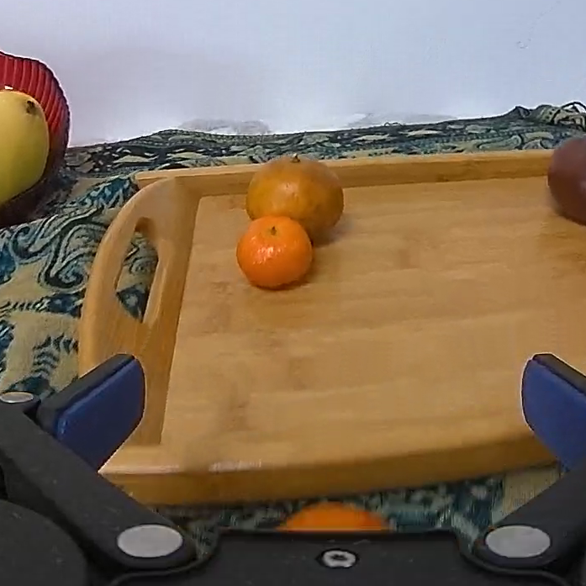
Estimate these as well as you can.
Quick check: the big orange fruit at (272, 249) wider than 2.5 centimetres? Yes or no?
yes
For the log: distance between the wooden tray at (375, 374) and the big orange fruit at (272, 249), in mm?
around 81 millimetres
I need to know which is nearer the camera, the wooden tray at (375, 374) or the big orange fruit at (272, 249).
the wooden tray
